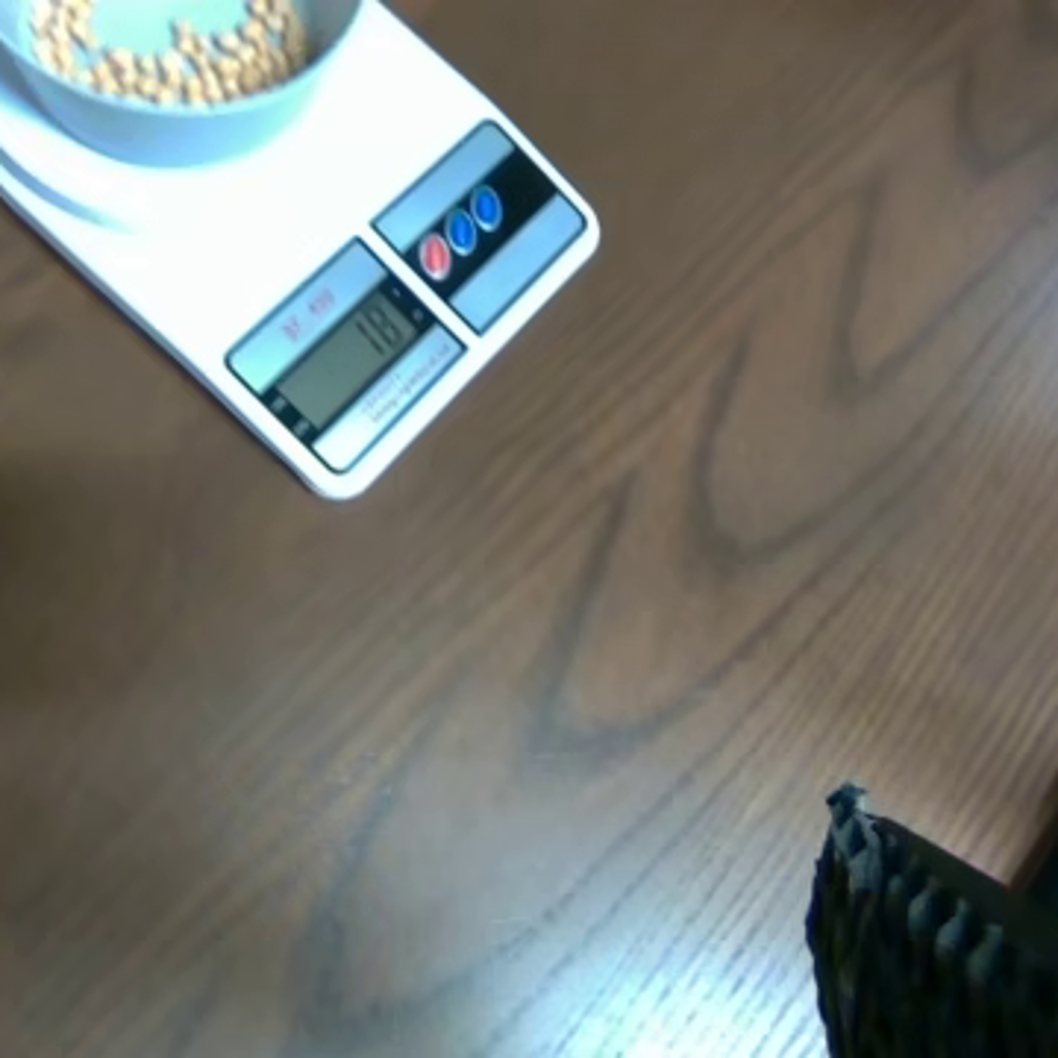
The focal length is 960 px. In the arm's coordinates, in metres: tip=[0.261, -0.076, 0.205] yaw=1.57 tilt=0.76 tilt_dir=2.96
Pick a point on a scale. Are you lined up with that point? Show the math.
Scale: pixel (336, 265)
Spot straight below the gripper: (278, 830)
Gap right in the image ≈ 0.011 m
Gap up in the image ≈ 0.185 m
Image right, in the arm's axes = (cos(yaw), sin(yaw)) = (cos(1.57), sin(1.57)) = (0.001, 1.000)
Image up, in the arm's axes = (-sin(yaw), cos(yaw)) = (-1.000, 0.001)
Move = gap right * image right + gap up * image up = 0.011 * (0.001, 1.000) + 0.185 * (-1.000, 0.001) = (-0.185, 0.011) m
Goal = tip + move = (0.261, -0.076) + (-0.185, 0.011) = (0.076, -0.065) m
Distance to move = sqrt((-0.185)^2 + 0.011^2) = 0.185 m
Lined up (within 0.02 m)? 0.185 >= 0.02, so no
